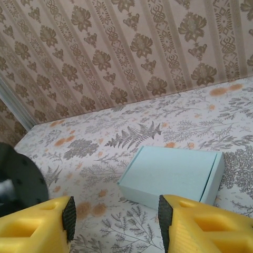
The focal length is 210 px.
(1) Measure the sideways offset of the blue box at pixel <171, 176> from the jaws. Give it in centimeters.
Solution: right: 9.0 cm
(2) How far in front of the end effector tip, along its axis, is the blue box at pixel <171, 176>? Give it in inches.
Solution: 7.6 in
